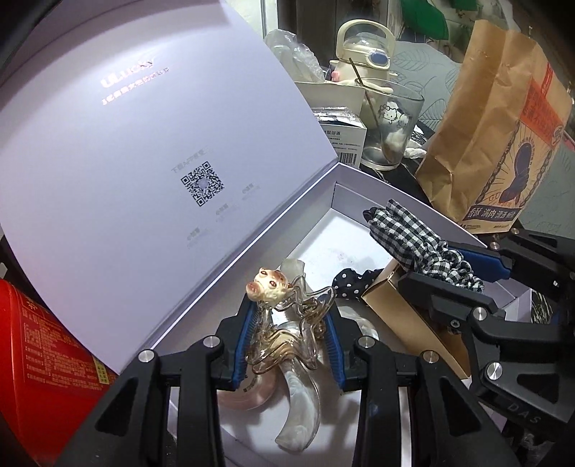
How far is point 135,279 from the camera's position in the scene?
89 millimetres

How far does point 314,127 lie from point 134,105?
13.1 centimetres

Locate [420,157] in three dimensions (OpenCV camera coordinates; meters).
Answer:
(0.209, -0.133, 0.280)

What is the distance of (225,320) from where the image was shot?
94 mm

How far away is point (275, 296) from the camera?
0.328 ft

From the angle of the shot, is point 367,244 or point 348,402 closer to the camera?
point 348,402

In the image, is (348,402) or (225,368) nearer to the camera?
(225,368)

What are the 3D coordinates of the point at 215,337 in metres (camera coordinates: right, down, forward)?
(-0.028, 0.037, 0.079)

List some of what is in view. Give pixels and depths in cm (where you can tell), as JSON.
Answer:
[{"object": "red tin", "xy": [40, 359]}, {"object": "polka-dot scrunchie", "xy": [352, 284], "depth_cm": 14.6}, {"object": "white box", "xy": [363, 179], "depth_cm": 17.2}, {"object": "brown paper bag", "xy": [496, 125]}, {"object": "black-and-white checked scrunchie", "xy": [406, 233], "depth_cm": 10.5}, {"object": "gold card box", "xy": [406, 323], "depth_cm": 11.6}]

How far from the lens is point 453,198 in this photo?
17.8cm

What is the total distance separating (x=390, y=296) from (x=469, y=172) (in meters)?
0.153

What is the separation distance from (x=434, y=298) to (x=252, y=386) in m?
0.103

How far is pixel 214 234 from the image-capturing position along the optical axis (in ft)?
0.378

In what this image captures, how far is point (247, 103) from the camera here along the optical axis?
120mm

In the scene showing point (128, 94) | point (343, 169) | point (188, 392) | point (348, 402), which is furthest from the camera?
point (343, 169)

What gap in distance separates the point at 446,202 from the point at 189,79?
0.256 metres

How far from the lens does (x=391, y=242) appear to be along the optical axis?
0.109m

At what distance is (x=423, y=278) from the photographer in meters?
0.092
